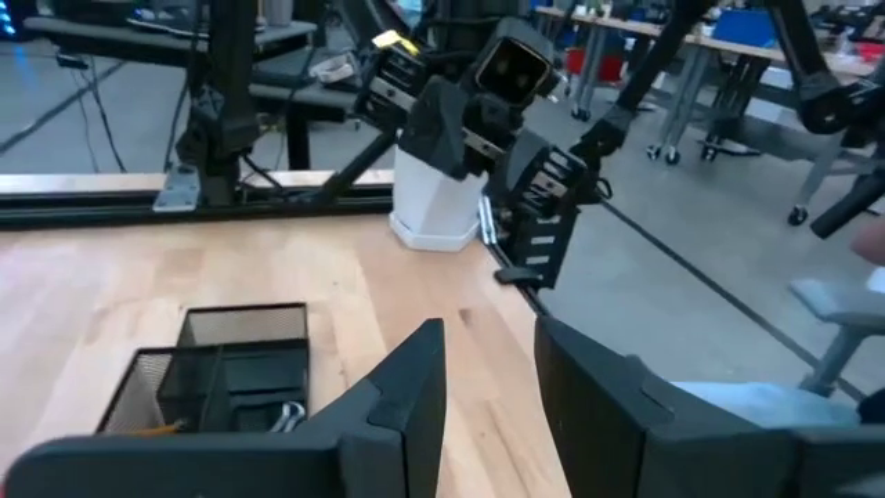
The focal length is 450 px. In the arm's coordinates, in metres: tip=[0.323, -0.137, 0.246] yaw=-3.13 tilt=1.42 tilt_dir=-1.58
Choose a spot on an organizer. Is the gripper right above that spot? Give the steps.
Organizer: at (170, 386)
Where the gripper would land: below the image
Offset right in the image ≈ -0.173 m
Offset up in the image ≈ 0.129 m
Image right, in the arm's axes = (cos(yaw), sin(yaw)) = (cos(-3.13), sin(-3.13)) = (-1.000, -0.012)
Image up, in the arm's axes = (-sin(yaw), cos(yaw)) = (0.012, -1.000)
Move = offset right · image right + offset up · image up = -0.173 · (-1.000, -0.012) + 0.129 · (0.012, -1.000) = (0.175, -0.127) m
Goal = tip + move = (0.323, -0.137) + (0.175, -0.127) = (0.498, -0.264) m
Distance to move = √(0.175² + (-0.127)²) = 0.216 m
Lined up (within 0.02 m)? 0.216 ≥ 0.02, so no
